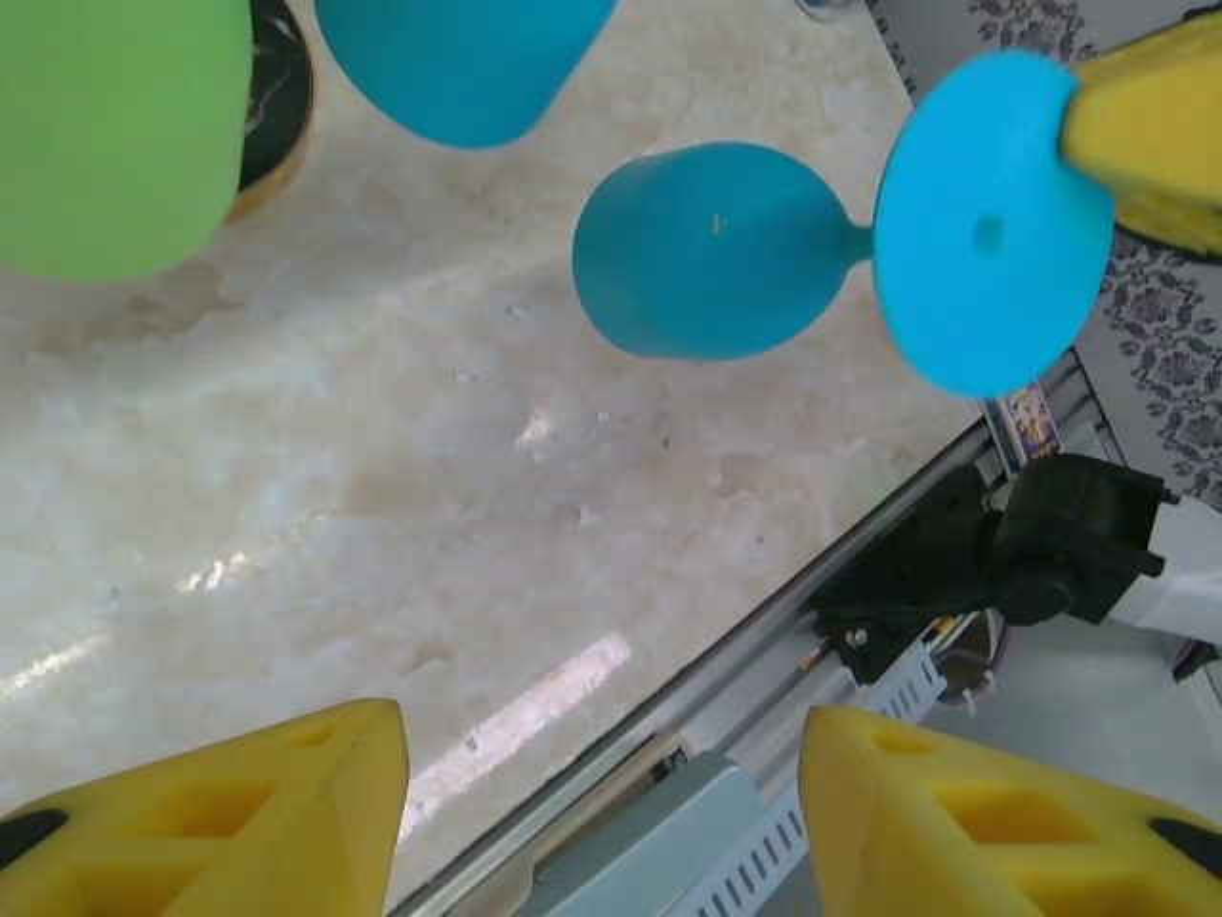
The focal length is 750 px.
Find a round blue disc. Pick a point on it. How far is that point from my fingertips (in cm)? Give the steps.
Where the fingertips would meet: pixel (604, 739), depth ≈ 9.4 cm
Round blue disc: pixel (990, 228), depth ≈ 17.1 cm
Forward = object depth - fingertip depth = 17.1 - 9.4 = 7.7 cm
Right of the fingertips ≈ 8.9 cm
Down from the fingertips ≈ -8.8 cm
Straight-line distance = √(forward² + right² + down²) = √(7.7² + 8.9² + (-8.8)²) = 14.7 cm
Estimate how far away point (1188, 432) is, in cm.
64.1
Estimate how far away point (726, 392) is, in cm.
46.8
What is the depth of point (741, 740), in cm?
42.8
